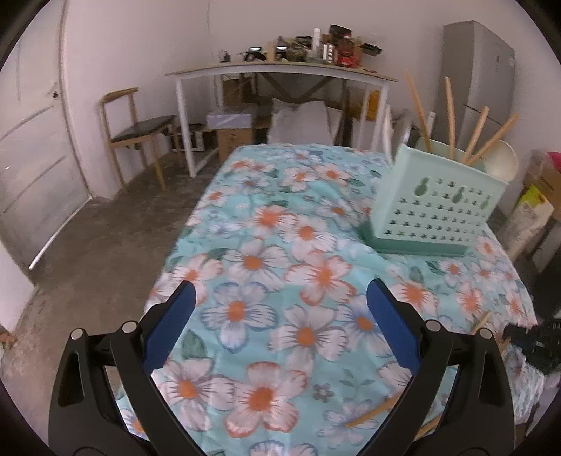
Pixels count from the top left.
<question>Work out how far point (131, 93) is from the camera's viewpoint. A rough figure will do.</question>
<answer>About 106 centimetres from the camera.</answer>
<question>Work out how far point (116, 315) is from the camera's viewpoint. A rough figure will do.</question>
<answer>About 59 centimetres from the camera.</answer>
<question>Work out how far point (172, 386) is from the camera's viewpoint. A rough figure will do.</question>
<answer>About 12 centimetres from the camera.</answer>
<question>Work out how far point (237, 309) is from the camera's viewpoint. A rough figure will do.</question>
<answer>About 18 centimetres from the camera.</answer>
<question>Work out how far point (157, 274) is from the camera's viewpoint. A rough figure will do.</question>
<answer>About 76 centimetres from the camera.</answer>
